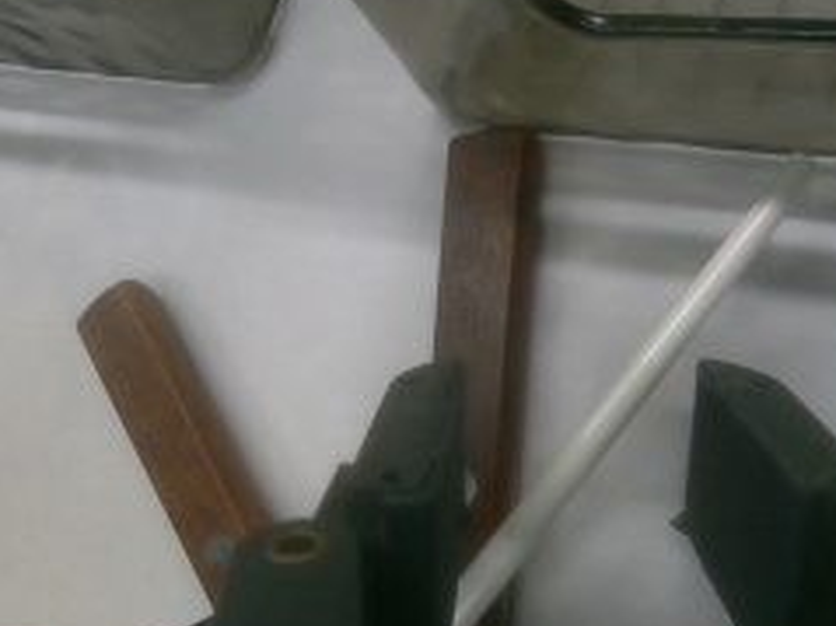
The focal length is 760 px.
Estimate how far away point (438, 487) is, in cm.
7.3
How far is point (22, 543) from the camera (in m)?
0.155
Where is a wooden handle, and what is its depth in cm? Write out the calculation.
Pixel: (127, 330)
Edge pixels: (141, 456), (220, 417)
Size in pixels = sqrt((220 - 141)**2 + (456 - 417)**2) = 88 px
Actual size ~ 1.6 cm
Distance from the camera = focal length * actual size / size in pixels = 760 * 1.6 / 88 = 13.8 cm
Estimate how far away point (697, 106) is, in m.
0.113
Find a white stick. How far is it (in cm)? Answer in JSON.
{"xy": [491, 568], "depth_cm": 11.5}
